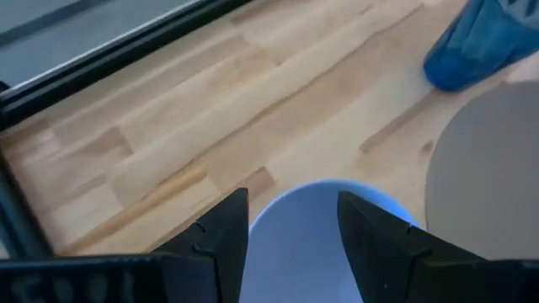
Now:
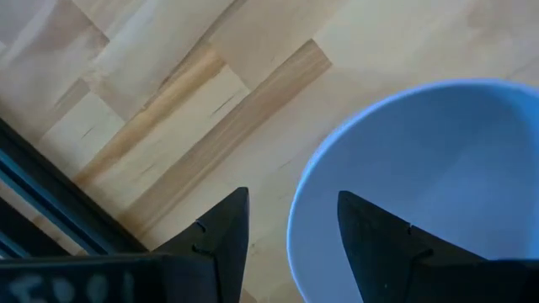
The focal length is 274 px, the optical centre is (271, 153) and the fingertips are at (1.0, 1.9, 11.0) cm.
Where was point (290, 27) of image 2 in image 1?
[252, 157]
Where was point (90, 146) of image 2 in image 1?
[84, 225]
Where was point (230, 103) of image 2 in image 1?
[205, 200]
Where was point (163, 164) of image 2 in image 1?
[140, 246]
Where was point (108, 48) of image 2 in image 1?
[130, 157]
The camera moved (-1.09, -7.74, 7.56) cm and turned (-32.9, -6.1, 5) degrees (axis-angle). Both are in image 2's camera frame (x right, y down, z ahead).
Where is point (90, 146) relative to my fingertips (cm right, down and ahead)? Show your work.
In image 1: (84, 225)
Lens distortion: small
Corrected for the turn = (84, 225) rotated by (32.9, 6.1, -5) degrees = (124, 78)
Shift in y = 78 - 146 = -68 px
Pixels from centre = 78 - 153 = -75 px
Depth = (focal length × move down - pixels from centre × move ahead) / shift = (274 × (-7.74) - (-75) × 7.56) / (-68) = (-2120.76 - (-567)) / (-68) = -1553.76 / (-68) = 22.8 cm
Right of the camera ≈ -15.3 cm
Down from the camera ≈ -0.6 cm
From the fingertips = (right, down, depth) - fingertips = (-15.3, -0.6, 22.8) - (1.0, 1.9, 11.0) = (-16.3, -2.5, 11.8) cm
If I closed now, would that point be between the fingertips? no
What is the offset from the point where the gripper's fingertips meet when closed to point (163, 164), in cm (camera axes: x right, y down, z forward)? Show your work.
In image 1: (140, 246)
Lens distortion: small
Corrected for the turn = (140, 246) rotated by (32.9, 6.1, -5) degrees = (179, 93)
Shift in y = 93 - 164 = -71 px
Pixels from centre = 93 - 153 = -60 px
Depth = (focal length × move down - pixels from centre × move ahead) / shift = (274 × (-7.74) - (-60) × 7.56) / (-71) = (-2120.76 - (-453.6)) / (-71) = -1667.16 / (-71) = 23.5 cm
Right of the camera = (x - centre x) × depth / focal length = (163 - 271) × 23.5 / 274 = -9.3 cm
Down from the camera = (y - centre y) × depth / focal length = (164 - 153) × 23.5 / 274 = 0.9 cm
From the fingertips = (right, down, depth) - fingertips = (-9.3, 0.9, 23.5) - (1.0, 1.9, 11.0) = (-10.3, -1.0, 12.5) cm
If I closed now, would that point be between the fingertips? no
